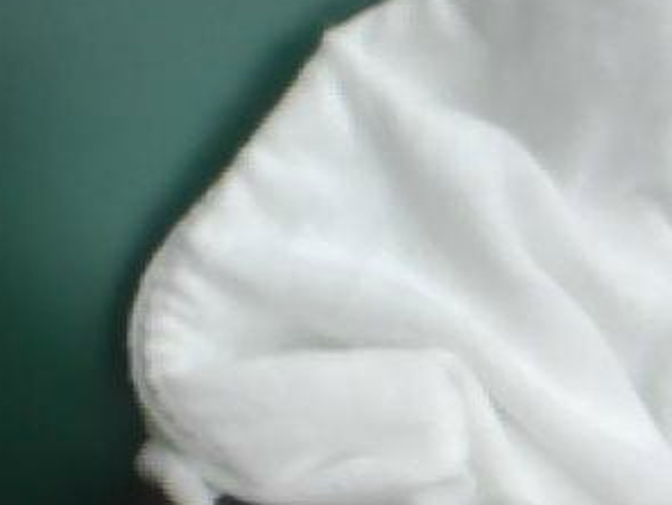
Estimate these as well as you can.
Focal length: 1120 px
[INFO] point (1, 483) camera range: 4.1 in.
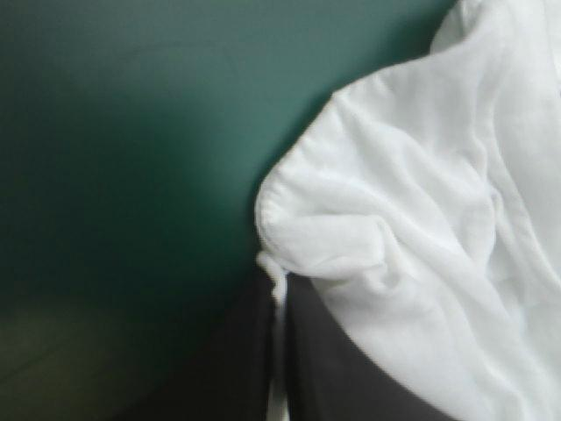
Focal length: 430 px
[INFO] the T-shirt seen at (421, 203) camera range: 4.7 in.
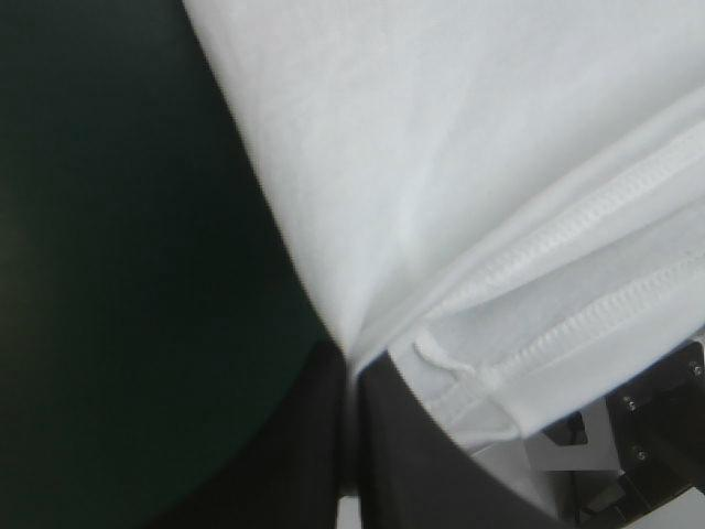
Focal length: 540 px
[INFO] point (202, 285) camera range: 7.3 in.
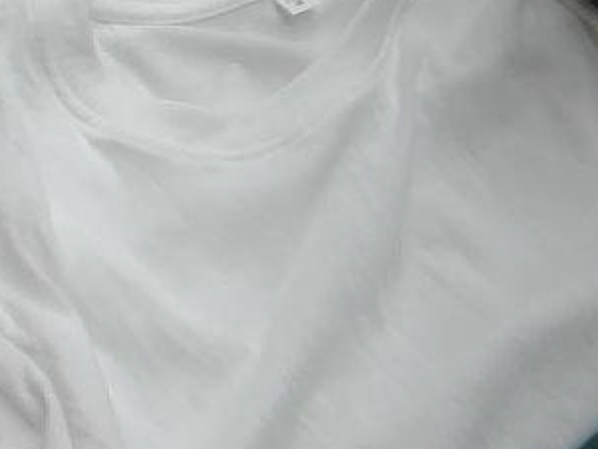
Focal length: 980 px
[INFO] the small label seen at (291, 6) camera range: 16.5 in.
